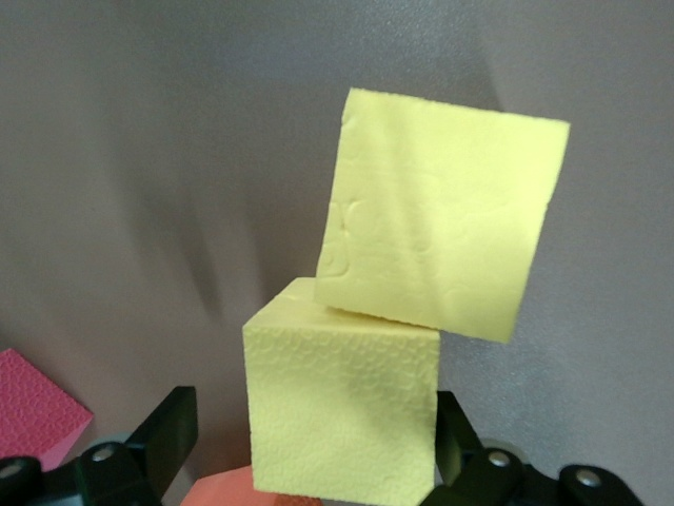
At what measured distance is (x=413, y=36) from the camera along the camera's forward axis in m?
0.158

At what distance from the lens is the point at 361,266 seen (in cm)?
12.0

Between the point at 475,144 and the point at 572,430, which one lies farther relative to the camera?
the point at 572,430

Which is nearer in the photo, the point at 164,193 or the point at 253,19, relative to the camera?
the point at 253,19

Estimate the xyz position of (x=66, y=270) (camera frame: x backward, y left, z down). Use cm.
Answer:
(-20.8, 14.1, 0.7)

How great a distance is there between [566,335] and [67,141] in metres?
0.243

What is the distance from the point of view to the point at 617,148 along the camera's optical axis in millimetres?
154

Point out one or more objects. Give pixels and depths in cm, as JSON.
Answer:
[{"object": "yellow block", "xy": [342, 410], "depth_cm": 12.6}]

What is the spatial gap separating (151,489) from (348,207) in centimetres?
8.3

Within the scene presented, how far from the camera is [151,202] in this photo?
0.631ft

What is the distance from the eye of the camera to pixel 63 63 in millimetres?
185

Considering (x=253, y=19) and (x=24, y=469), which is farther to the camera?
(x=253, y=19)

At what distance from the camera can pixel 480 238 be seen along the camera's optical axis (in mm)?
113

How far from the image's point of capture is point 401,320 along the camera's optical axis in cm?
12.1

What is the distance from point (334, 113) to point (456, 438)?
0.422 feet

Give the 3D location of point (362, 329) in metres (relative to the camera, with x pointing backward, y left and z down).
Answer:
(-0.121, -0.007, 0.021)

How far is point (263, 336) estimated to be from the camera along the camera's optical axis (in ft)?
0.411

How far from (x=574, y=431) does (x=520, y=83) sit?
15.1 cm
